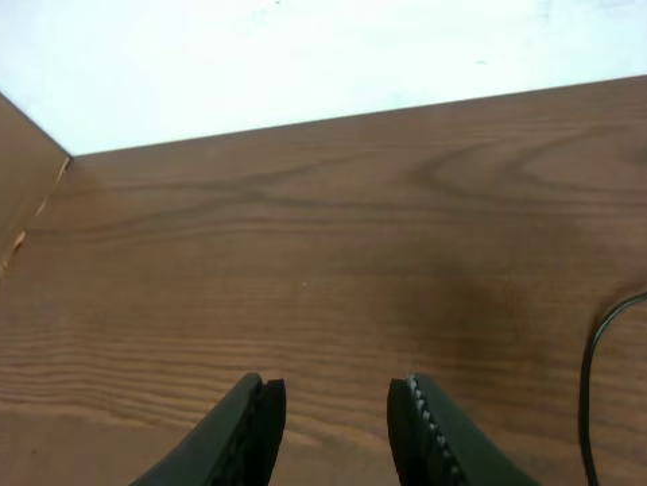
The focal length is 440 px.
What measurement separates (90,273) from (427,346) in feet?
1.27

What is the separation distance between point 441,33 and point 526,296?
25.4cm

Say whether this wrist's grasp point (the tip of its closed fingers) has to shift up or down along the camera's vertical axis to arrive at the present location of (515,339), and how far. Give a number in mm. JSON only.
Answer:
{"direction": "down", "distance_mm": 38}

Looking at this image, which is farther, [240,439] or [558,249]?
[558,249]

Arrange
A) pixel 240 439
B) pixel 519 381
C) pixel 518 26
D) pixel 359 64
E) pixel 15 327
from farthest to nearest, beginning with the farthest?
pixel 15 327
pixel 359 64
pixel 518 26
pixel 519 381
pixel 240 439

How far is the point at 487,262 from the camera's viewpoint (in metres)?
0.36

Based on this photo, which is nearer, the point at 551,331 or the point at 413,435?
the point at 413,435

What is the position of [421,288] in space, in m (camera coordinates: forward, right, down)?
(0.366, 0.082, 0.038)

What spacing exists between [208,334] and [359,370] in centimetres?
15.1

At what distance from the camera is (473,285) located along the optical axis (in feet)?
1.16

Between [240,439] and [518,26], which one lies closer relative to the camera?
[240,439]

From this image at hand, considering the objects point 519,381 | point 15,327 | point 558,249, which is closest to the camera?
point 519,381

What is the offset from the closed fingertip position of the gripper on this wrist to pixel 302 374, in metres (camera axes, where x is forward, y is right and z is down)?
(0.265, -0.019, 0.074)

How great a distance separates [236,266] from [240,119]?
20.2cm

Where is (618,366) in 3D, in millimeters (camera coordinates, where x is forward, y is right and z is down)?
(289, 201, 84)

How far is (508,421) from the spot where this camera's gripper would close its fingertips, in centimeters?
25.0

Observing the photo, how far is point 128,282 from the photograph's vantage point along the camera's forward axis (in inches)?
18.86

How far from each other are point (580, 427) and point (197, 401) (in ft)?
0.96

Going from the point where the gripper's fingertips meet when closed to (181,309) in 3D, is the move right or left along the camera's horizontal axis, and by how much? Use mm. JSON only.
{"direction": "left", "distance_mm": 142}

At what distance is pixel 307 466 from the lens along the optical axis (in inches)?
12.63

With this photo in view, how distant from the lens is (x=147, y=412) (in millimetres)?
387

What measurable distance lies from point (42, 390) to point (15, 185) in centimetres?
28.8

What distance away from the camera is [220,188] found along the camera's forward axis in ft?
1.69

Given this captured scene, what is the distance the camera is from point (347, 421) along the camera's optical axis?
328mm

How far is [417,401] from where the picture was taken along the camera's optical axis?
8.3 cm

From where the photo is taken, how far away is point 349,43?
1.416 ft

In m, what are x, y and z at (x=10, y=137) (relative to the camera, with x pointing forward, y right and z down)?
(0.570, -0.403, -0.136)
